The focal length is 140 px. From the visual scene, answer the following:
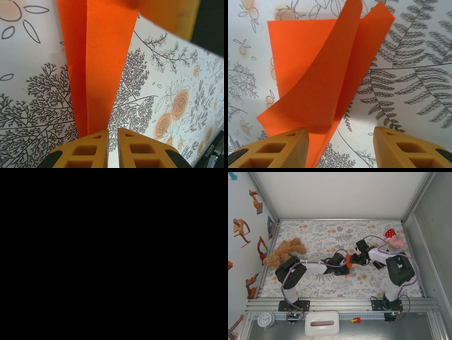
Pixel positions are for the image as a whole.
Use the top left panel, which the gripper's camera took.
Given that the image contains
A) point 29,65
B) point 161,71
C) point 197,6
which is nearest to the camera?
point 197,6

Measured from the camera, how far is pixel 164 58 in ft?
0.443

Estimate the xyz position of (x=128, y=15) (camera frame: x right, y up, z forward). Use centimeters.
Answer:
(1.0, 4.1, 8.2)

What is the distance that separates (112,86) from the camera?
0.282ft

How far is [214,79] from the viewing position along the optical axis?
24.4 cm

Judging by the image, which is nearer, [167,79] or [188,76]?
[167,79]

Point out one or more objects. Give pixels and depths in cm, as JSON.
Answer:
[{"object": "floral cloth", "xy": [31, 105], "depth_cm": 7.0}, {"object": "paper", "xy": [105, 70], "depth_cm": 8.2}]

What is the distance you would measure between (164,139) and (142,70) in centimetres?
10.2

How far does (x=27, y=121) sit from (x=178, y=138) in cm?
19.4

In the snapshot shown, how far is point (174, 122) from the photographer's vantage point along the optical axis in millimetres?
176

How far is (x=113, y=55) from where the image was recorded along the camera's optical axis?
8.3cm

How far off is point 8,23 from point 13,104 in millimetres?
37

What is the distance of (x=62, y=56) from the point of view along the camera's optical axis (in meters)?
0.075

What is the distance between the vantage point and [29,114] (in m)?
0.071

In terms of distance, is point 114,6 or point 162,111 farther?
point 162,111

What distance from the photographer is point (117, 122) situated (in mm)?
112

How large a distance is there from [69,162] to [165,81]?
12.1 centimetres

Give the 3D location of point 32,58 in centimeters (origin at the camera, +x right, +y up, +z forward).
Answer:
(-3.8, 1.2, 6.7)
